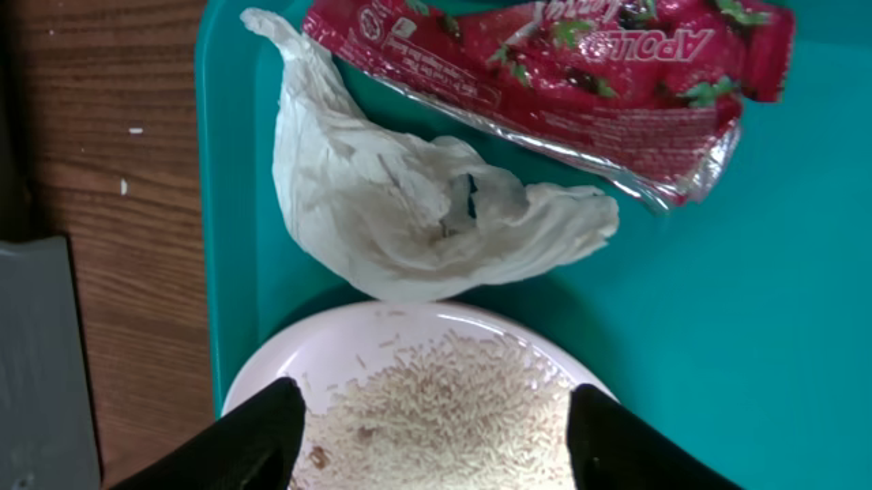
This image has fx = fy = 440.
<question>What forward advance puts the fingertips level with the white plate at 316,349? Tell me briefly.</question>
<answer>7.8 centimeters forward.</answer>
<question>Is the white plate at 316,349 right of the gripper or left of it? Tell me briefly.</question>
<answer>Left, as far as I can tell.</answer>
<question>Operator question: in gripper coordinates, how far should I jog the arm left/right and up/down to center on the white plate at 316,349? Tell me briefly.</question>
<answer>Move 5.0 centimeters left and 4.9 centimeters down.</answer>
